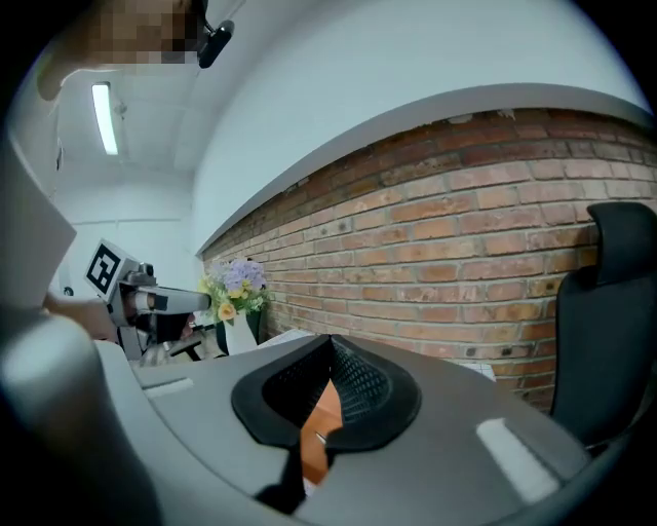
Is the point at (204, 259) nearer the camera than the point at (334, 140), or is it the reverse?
The point at (334, 140) is closer.
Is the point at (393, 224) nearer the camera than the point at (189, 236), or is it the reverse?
The point at (393, 224) is closer.
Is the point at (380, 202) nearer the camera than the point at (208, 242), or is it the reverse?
The point at (380, 202) is closer.
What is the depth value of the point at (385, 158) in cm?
About 41.6 cm from the camera.
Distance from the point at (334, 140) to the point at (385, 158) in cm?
approx 16.7 cm
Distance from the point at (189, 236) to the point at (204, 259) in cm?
About 58.7 cm apart.
